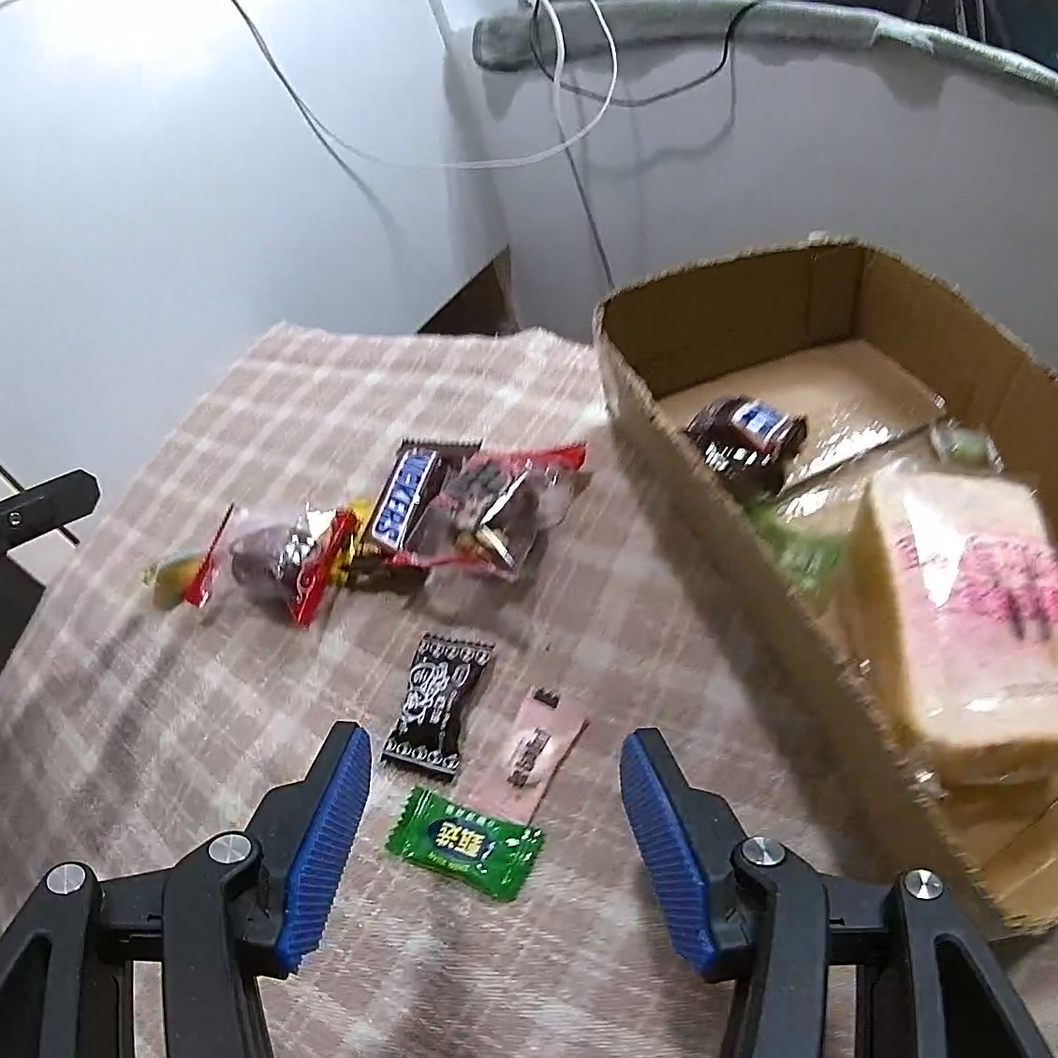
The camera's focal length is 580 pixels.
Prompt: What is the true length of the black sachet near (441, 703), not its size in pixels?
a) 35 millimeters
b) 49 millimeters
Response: b)

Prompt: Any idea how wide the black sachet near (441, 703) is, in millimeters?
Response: 23 millimeters

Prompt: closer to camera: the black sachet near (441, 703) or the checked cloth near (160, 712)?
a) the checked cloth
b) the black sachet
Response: b)

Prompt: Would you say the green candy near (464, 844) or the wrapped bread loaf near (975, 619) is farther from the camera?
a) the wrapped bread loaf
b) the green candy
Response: b)

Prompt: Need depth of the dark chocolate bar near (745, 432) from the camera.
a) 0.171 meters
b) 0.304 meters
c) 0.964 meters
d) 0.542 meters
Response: a)

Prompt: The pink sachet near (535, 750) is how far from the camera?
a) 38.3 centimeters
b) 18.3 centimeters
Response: b)

